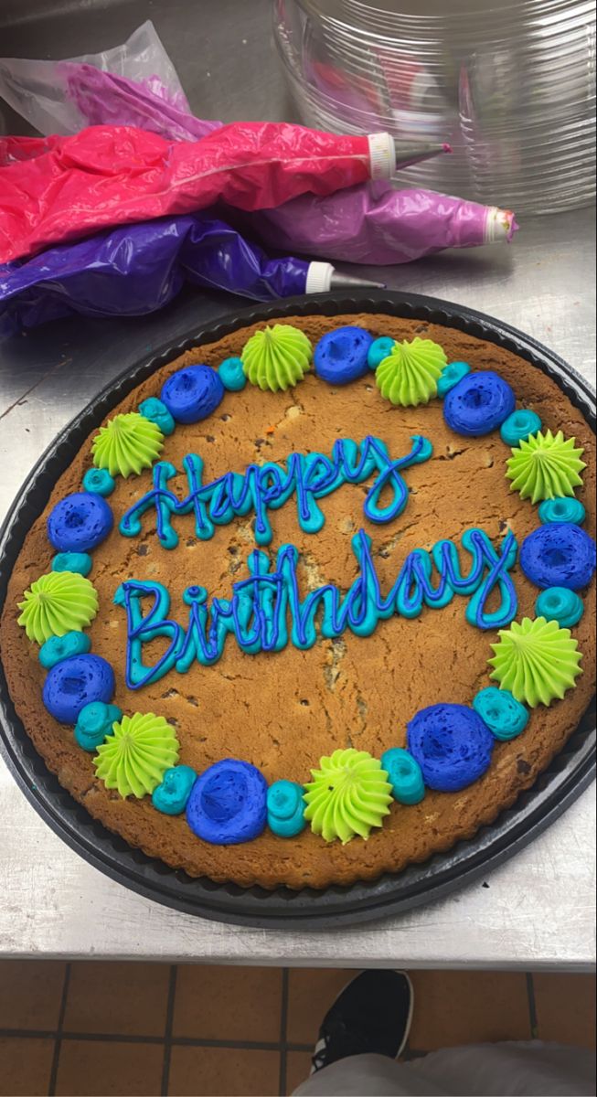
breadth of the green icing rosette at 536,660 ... 4.6 cm
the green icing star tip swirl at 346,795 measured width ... 4.8 cm
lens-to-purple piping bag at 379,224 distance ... 71.0 cm
